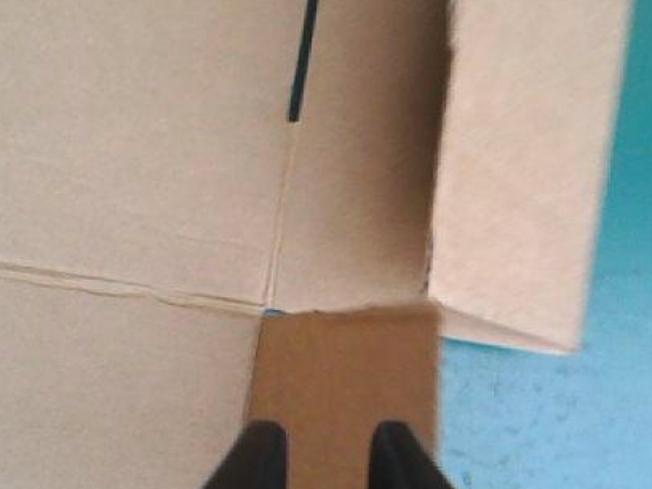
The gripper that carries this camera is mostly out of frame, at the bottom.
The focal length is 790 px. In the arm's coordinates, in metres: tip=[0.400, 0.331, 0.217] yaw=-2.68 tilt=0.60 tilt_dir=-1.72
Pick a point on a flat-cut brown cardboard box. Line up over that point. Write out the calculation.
Flat-cut brown cardboard box: pixel (71, 195)
Spot straight below the gripper: (159, 416)
Gap right in the picture ≈ -0.031 m
Gap up in the picture ≈ 0.069 m
Picture right, in the arm's axes = (cos(yaw), sin(yaw)) = (cos(-2.68), sin(-2.68)) = (-0.895, -0.445)
Picture up, in the arm's axes = (-sin(yaw), cos(yaw)) = (0.445, -0.895)
Move = gap right * picture right + gap up * picture up = -0.031 * (-0.895, -0.445) + 0.069 * (0.445, -0.895) = (0.058, -0.048) m
Goal = tip + move = (0.400, 0.331) + (0.058, -0.048) = (0.458, 0.283) m
Distance to move = sqrt(0.058^2 + (-0.048)^2) = 0.075 m
Lined up already (within 0.02 m)? 0.075 >= 0.02, so no
